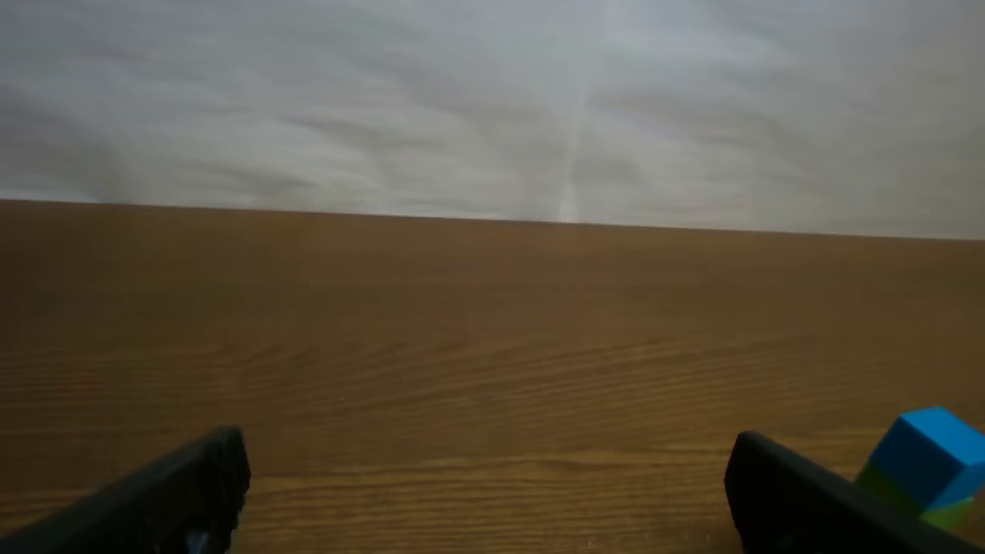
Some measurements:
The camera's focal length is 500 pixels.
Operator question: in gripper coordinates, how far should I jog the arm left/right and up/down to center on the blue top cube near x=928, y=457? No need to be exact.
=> Move 23 cm to the right and 13 cm down.
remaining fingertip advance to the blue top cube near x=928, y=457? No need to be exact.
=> It's 14 cm.
